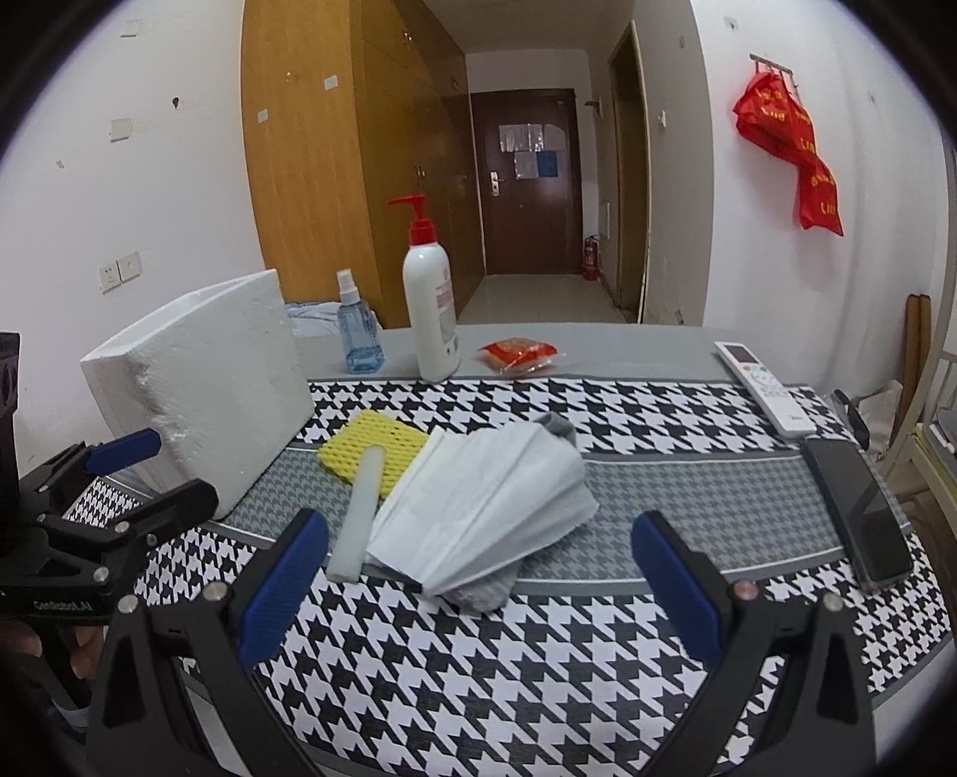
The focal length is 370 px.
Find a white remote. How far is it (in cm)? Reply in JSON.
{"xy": [763, 385], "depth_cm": 30.2}
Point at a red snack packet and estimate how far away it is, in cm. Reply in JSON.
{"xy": [517, 355], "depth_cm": 38.7}
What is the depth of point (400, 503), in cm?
23.5
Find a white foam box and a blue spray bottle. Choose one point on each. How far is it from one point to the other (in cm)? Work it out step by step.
White foam box: pixel (209, 389), depth ≈ 22.7 cm
Blue spray bottle: pixel (358, 334), depth ≈ 41.5 cm
Offset across the image ≈ 9.7 cm
Depth offset = 41.5 - 22.7 = 18.8 cm
Total distance = √(offset across the image² + depth offset²) = √(9.7² + 18.8²) = 21.2 cm
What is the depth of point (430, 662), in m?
0.16
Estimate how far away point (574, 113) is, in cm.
263.3
